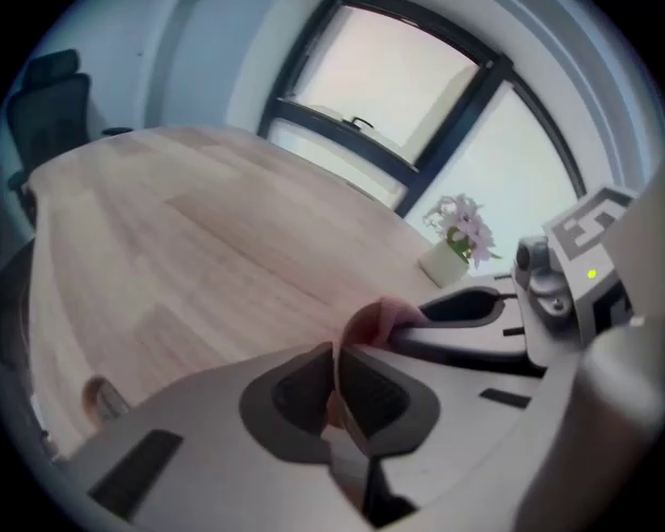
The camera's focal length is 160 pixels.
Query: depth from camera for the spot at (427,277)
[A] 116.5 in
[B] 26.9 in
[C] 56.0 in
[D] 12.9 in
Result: D
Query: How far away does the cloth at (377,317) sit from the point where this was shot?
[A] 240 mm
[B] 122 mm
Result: B
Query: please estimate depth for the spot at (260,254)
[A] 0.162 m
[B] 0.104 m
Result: A
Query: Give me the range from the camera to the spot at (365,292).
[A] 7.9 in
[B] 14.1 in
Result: A
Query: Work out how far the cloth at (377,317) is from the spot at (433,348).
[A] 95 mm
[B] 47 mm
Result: B
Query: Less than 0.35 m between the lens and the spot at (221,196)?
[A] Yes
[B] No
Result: A
